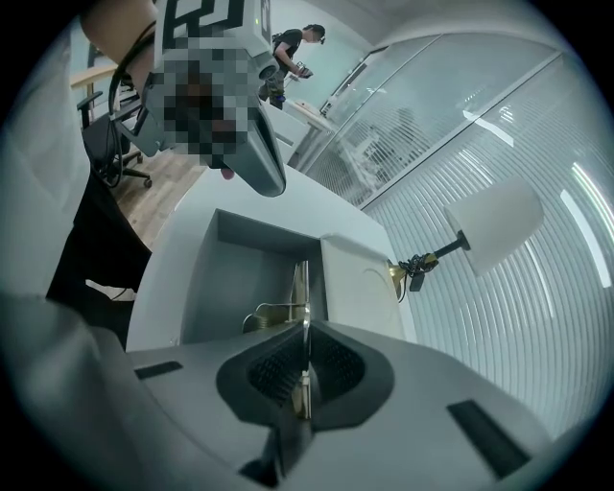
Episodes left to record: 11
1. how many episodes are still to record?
There are 11 episodes left to record.
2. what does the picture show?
A fisheye view over a gripper reaching toward an open grey box on a white table, with a lamp, a glass partition and people in an office-like room.
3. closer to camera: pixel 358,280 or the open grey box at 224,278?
The open grey box at 224,278
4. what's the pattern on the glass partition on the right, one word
Stripes
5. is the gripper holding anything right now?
Yes, it has a thin, shiny gold-coloured metal piece between its jaws.
